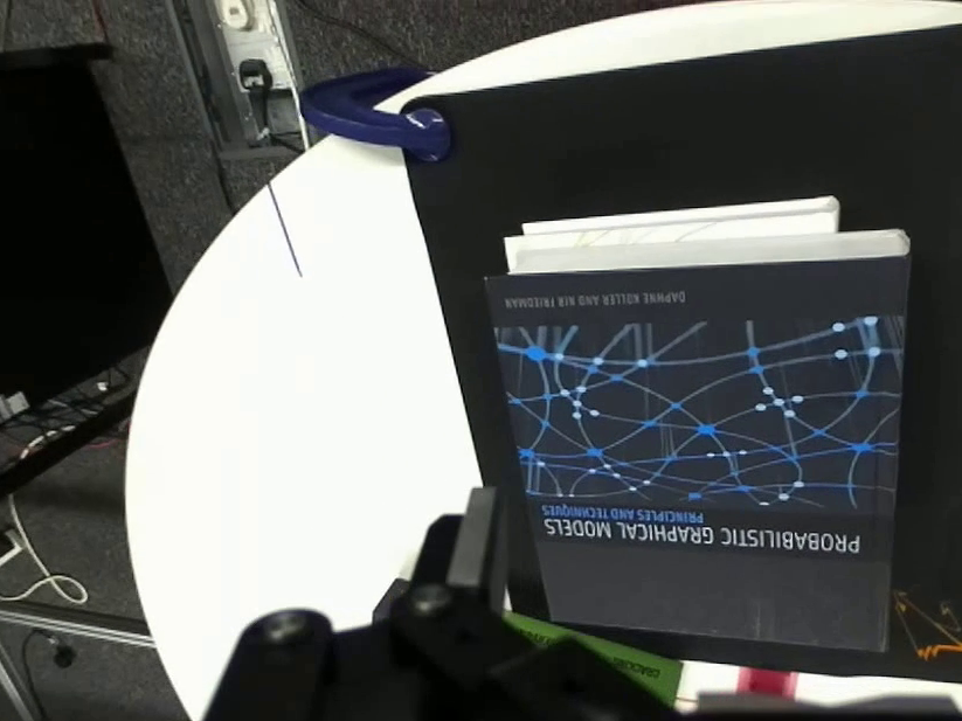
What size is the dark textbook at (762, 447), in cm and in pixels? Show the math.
True size ≈ 20.9 cm
Edges: (517, 462), (898, 440)
Apparent size = √((898 - 517)² + (462 - 440)²) = 382 px
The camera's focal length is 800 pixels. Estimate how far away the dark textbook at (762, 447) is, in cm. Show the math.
Distance from the camera = focal length · true size / apparent size = 800 · 20.9 / 382 = 43.8 cm
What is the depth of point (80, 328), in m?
1.336
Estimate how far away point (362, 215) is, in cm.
52.6
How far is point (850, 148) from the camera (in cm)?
41.9
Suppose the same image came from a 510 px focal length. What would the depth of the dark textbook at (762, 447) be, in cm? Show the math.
Distance from the camera = focal length · true size / apparent size = 510 · 20.9 / 382 = 27.9 cm
